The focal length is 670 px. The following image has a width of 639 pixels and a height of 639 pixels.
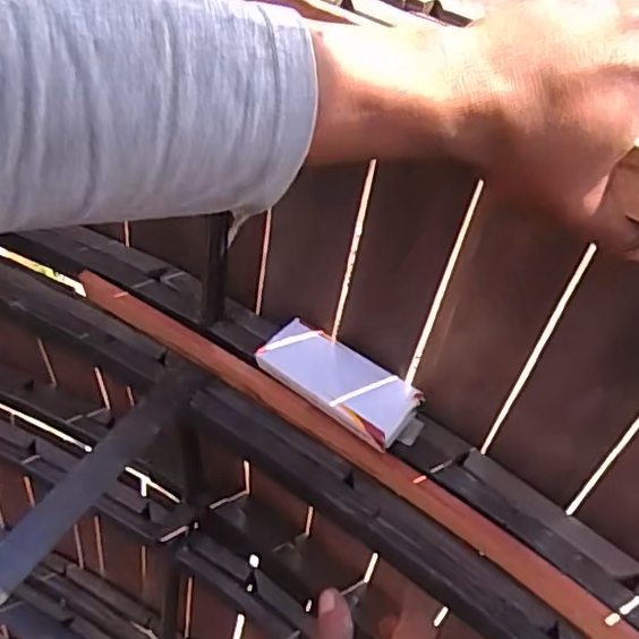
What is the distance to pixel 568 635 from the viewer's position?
0.477m

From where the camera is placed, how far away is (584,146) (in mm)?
297

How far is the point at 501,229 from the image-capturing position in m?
0.424

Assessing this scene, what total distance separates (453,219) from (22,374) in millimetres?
615

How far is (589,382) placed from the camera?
44.2 cm

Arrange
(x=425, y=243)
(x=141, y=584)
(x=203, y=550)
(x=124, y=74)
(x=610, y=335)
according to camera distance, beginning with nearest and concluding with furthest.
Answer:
(x=124, y=74), (x=610, y=335), (x=425, y=243), (x=203, y=550), (x=141, y=584)

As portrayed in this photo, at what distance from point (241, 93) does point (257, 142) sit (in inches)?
0.75

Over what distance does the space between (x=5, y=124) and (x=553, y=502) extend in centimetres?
44.7

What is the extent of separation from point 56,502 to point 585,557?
1.290 ft

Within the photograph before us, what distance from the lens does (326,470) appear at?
1.824ft

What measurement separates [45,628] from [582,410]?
34.60 inches

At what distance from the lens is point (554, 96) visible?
292mm

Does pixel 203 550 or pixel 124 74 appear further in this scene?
pixel 203 550

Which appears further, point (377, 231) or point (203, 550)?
point (203, 550)

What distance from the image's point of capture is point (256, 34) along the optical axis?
25.2cm

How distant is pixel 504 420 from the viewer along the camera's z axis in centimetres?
50.2

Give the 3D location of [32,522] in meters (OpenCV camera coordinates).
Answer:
(-0.214, 0.152, 0.503)

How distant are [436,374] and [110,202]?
1.050 feet

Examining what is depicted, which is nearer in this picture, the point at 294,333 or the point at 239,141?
the point at 239,141

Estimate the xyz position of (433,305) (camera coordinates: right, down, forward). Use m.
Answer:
(0.083, -0.010, 0.492)

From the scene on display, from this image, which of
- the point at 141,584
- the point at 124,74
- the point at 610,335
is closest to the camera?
the point at 124,74

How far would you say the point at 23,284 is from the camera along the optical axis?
665mm

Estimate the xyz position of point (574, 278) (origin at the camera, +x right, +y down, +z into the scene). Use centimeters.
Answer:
(15.8, -2.6, 41.6)
